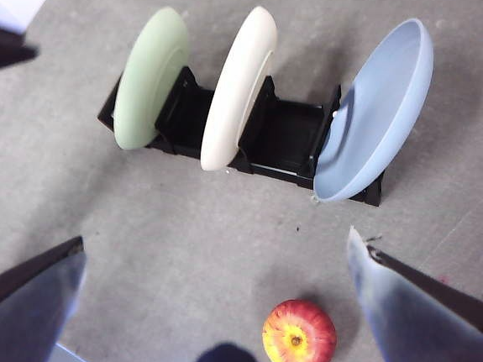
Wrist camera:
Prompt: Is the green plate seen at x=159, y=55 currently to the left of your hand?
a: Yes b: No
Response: a

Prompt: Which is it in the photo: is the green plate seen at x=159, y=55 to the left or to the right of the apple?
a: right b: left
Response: b

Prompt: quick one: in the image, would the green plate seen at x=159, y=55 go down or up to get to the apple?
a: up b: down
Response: b

